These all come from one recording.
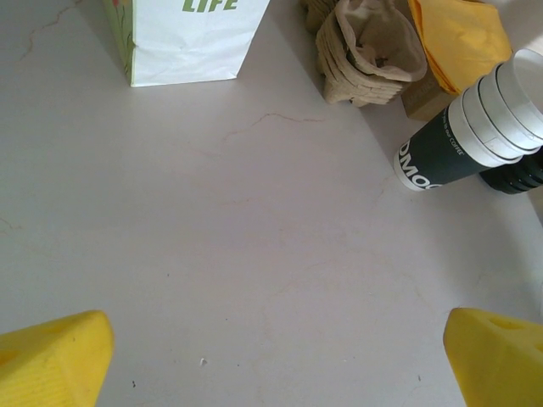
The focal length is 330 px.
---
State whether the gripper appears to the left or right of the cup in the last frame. Left.
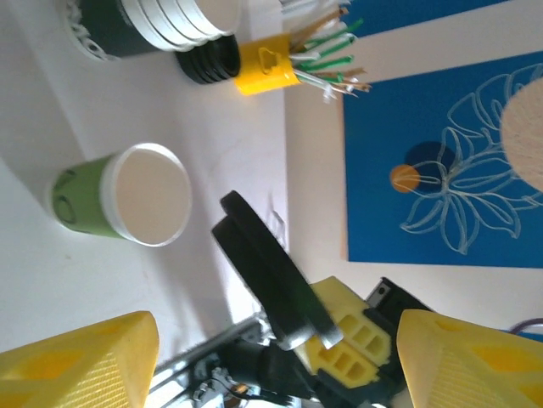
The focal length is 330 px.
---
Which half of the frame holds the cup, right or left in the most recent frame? Left.
